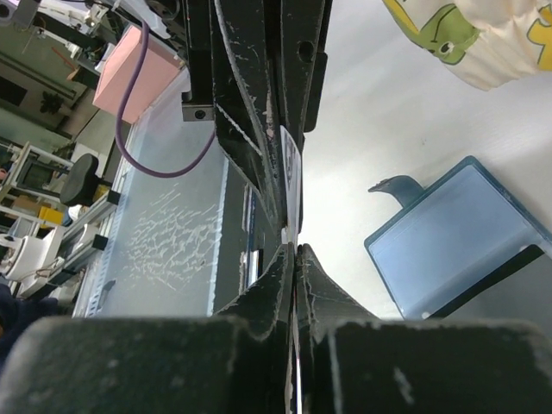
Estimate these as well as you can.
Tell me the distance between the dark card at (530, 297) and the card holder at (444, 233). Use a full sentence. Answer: The dark card at (530, 297) and the card holder at (444, 233) sit about 0.066 metres from each other.
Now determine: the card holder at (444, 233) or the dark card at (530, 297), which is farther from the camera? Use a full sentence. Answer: Seen from the camera, of the card holder at (444, 233) and the dark card at (530, 297) the further one is the card holder.
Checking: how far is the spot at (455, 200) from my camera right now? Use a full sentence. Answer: Along the camera's viewing axis, the spot at (455, 200) is 0.243 metres out.
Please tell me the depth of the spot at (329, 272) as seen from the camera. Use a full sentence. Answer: As far as I can tell, the spot at (329, 272) is 0.316 metres from the camera.
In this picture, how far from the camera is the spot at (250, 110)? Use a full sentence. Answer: The distance from the camera to the spot at (250, 110) is 0.163 metres.
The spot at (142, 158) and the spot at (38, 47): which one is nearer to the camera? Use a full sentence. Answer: Weighing the spot at (142, 158) against the spot at (38, 47) for camera distance, the nearer is the spot at (142, 158).
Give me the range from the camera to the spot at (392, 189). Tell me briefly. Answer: The depth at the spot at (392, 189) is 0.265 metres.
